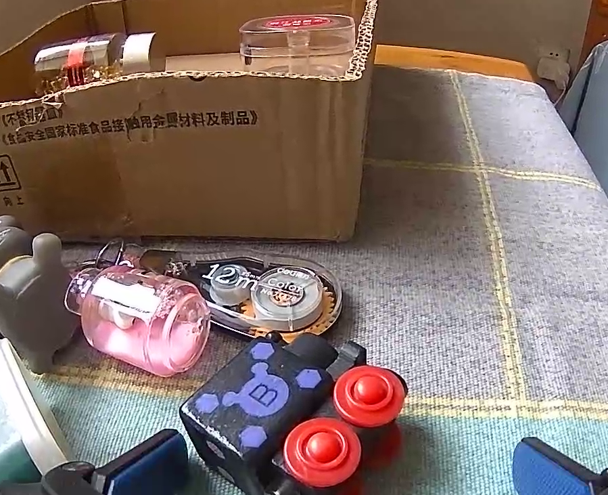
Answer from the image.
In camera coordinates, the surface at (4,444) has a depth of 10.7 centimeters.
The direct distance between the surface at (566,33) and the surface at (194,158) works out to 136.2 centimeters.
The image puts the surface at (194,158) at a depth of 19.5 centimeters.
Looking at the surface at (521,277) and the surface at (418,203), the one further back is the surface at (418,203).
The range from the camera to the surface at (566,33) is 117.4 centimeters.
